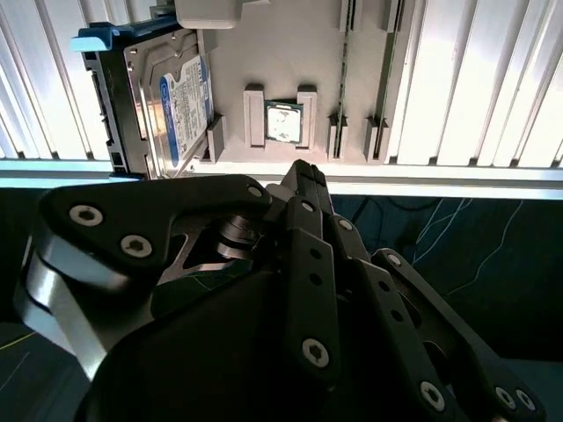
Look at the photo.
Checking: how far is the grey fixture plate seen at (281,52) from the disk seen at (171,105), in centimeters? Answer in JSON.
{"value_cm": 12.4}
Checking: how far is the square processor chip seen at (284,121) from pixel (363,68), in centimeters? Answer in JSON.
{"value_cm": 8.3}
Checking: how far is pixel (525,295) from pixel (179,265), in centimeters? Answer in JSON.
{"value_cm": 190.2}
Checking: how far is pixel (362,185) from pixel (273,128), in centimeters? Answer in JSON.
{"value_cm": 11.5}
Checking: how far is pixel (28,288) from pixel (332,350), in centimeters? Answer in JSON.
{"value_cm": 7.0}
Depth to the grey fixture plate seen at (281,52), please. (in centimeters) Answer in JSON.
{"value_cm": 29.7}
